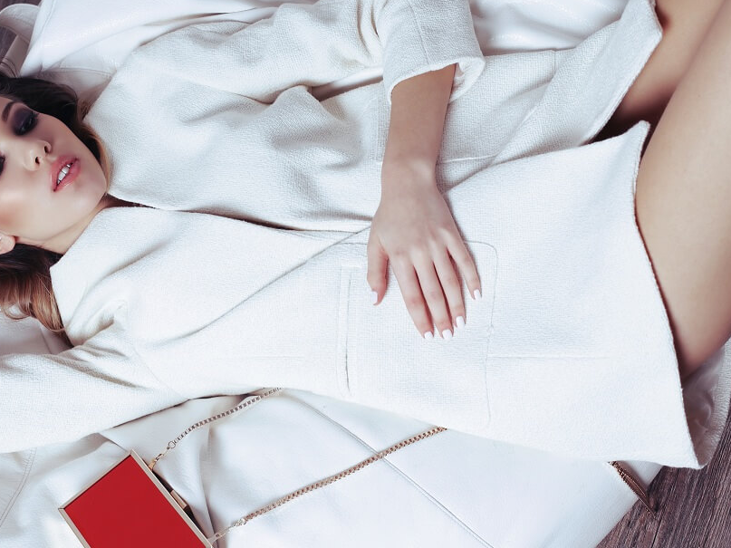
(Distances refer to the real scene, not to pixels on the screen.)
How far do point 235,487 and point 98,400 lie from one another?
257 millimetres

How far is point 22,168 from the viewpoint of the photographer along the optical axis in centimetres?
111

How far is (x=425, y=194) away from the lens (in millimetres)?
962

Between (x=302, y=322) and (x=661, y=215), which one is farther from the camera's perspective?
(x=302, y=322)

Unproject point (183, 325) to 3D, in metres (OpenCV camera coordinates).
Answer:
(-0.28, 0.08, 1.07)

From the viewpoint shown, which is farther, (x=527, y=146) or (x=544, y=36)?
(x=544, y=36)

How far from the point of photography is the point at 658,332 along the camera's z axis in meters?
0.81

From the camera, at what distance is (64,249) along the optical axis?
1.27m

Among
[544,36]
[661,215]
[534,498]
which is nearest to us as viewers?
[661,215]

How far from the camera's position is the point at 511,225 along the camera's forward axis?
92 cm

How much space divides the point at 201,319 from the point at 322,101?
0.45 m

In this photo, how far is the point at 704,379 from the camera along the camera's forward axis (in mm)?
958

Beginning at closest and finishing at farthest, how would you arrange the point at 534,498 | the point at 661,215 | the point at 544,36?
the point at 661,215, the point at 534,498, the point at 544,36

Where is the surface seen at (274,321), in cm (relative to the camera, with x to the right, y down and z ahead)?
(-13, 7, 101)

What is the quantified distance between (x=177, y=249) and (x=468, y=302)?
0.47 m

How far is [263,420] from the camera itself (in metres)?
1.08

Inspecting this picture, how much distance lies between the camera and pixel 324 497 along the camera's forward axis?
1.00 metres

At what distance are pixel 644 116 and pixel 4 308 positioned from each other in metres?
1.10

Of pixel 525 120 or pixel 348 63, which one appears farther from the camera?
pixel 348 63

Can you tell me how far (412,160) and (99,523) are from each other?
0.68m

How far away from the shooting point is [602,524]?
99 centimetres

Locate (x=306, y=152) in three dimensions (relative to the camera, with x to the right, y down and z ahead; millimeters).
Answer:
(-91, -188, 1089)

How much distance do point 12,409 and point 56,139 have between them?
438 mm
